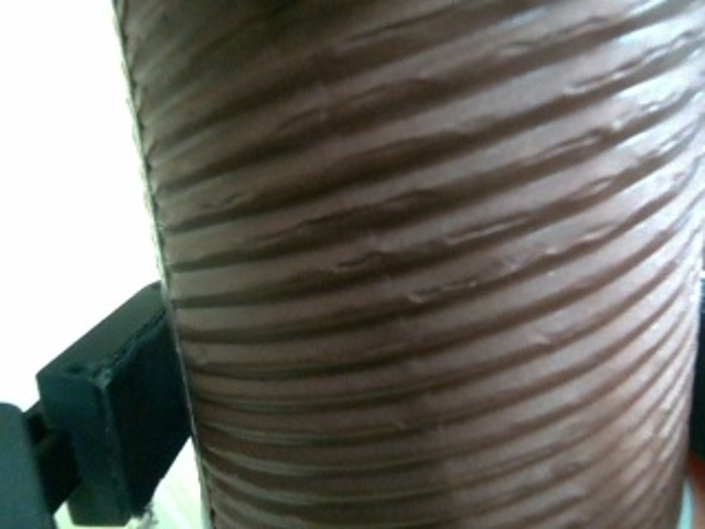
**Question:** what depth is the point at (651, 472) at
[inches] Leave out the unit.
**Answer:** 2.4

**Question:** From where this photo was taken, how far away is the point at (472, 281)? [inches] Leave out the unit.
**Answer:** 1.8

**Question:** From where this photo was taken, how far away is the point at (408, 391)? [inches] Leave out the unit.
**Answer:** 2.0

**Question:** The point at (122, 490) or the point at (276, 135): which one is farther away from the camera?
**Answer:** point at (122, 490)

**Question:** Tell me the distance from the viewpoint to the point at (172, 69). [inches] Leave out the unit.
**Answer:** 2.0

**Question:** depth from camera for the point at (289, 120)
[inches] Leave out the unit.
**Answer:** 1.8

